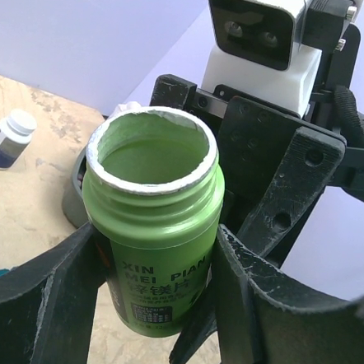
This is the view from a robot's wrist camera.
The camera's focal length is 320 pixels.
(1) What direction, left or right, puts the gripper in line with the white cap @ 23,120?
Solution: left
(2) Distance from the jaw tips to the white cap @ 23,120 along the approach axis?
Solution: ~29.6 centimeters
